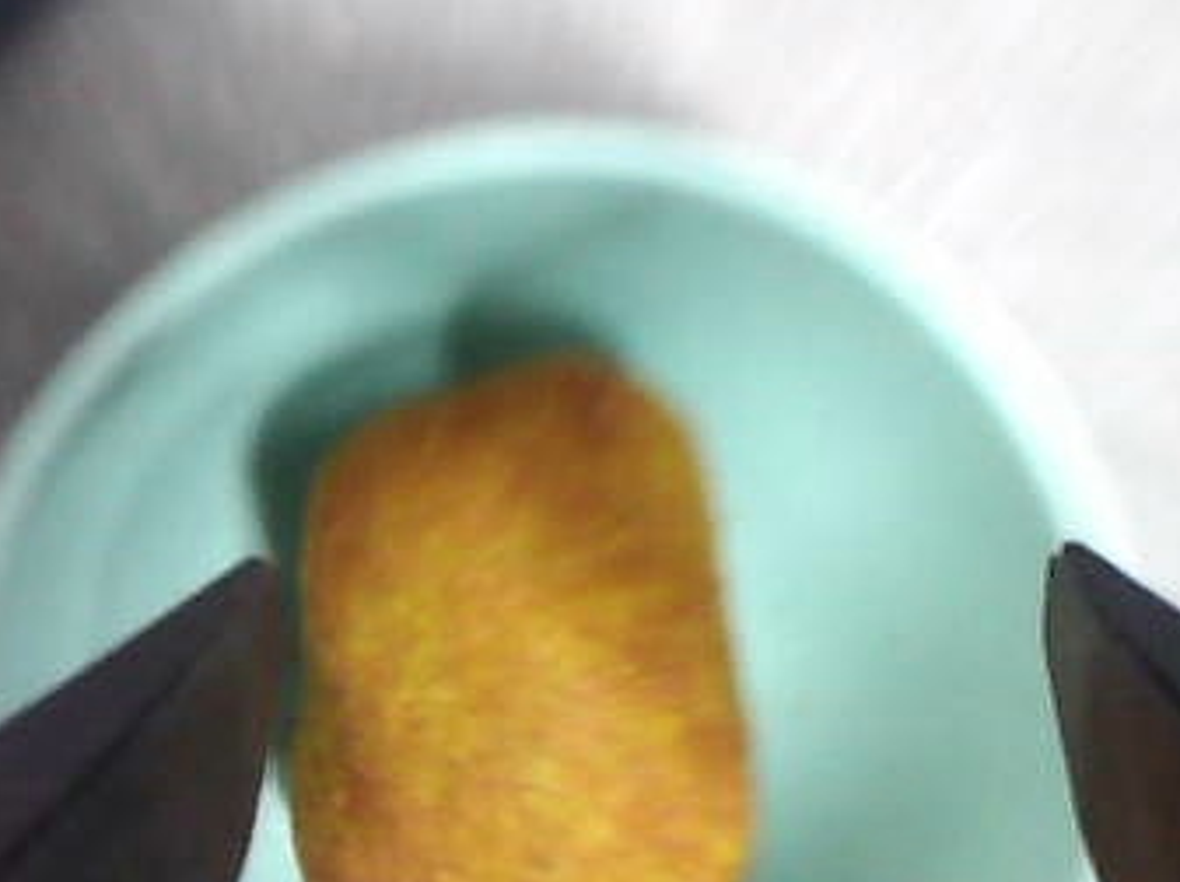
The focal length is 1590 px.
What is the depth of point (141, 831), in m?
0.096
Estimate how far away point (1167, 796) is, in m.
0.097
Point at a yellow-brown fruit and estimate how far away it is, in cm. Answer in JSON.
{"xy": [523, 670], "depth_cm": 16.2}
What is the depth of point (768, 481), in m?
0.209
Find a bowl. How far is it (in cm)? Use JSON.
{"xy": [912, 425], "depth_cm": 18.7}
